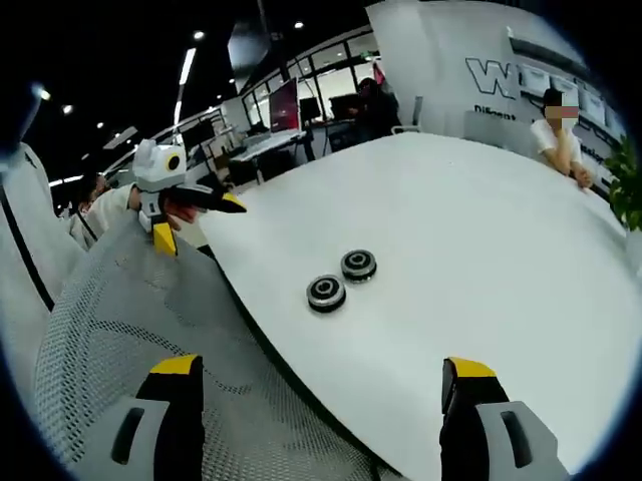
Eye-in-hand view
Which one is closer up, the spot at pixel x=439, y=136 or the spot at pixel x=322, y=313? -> the spot at pixel x=322, y=313
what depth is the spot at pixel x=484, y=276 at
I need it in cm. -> approx. 19.7 centimetres
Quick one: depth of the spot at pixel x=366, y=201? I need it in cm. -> approx. 37.7 centimetres
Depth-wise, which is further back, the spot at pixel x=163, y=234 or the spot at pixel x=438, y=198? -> the spot at pixel x=438, y=198
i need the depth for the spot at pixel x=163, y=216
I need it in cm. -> approx. 21.0 centimetres
